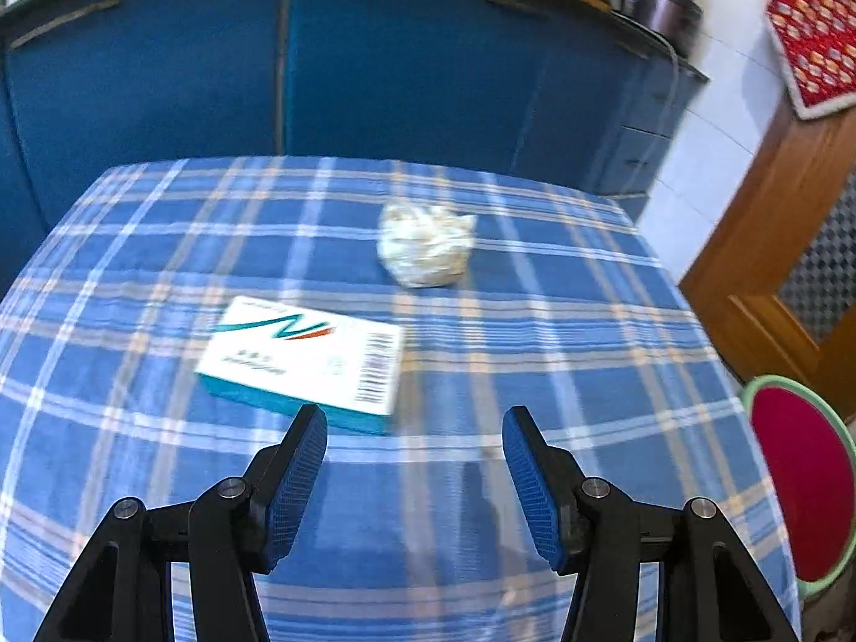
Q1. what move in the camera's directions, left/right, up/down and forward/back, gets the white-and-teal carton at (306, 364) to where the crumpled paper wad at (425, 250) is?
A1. 5.3 centimetres right, 5.6 centimetres up, 3.9 centimetres forward

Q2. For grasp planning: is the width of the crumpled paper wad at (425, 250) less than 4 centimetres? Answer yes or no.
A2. no

